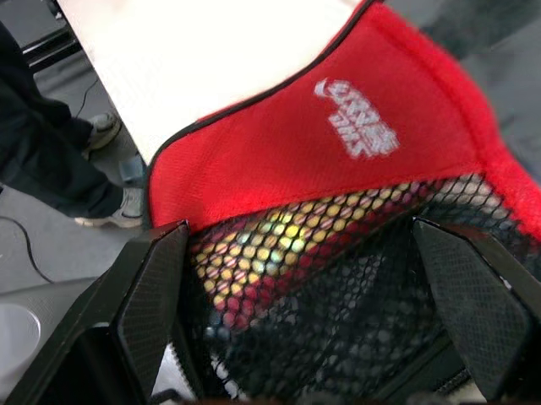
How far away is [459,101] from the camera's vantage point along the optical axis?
0.115 metres

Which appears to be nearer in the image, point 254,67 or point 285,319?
point 285,319

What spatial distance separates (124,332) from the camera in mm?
60

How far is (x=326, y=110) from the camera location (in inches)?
4.71

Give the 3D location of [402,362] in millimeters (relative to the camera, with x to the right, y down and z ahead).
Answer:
(37, 43, 89)

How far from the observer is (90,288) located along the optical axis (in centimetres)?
6.6

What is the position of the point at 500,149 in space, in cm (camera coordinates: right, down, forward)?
(7.6, -1.7, 10.7)

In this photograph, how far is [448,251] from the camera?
0.274 ft

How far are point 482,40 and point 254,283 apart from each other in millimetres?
131

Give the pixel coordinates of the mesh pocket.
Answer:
[338,271]

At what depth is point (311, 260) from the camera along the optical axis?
0.332 ft

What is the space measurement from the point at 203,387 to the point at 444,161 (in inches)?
3.95

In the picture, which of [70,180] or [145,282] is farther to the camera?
[70,180]

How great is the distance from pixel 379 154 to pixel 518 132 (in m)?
0.048

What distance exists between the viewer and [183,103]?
14.8cm

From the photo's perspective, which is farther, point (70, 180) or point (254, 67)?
point (70, 180)

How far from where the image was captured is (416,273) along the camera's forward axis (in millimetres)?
98

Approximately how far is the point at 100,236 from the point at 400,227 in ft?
3.334
